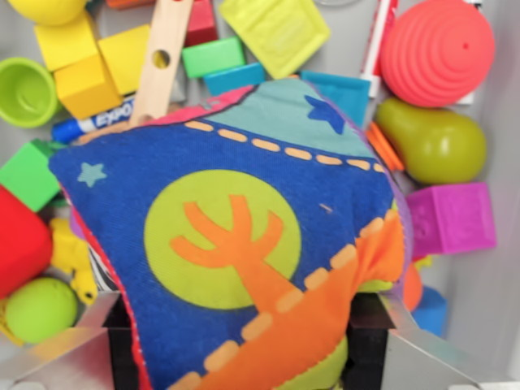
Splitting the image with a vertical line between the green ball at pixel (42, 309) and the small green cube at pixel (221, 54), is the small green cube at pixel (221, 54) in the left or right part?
Right
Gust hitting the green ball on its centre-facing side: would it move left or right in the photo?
Left
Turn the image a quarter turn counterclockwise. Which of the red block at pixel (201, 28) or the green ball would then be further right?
The green ball
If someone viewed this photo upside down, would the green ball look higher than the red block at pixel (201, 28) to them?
Yes
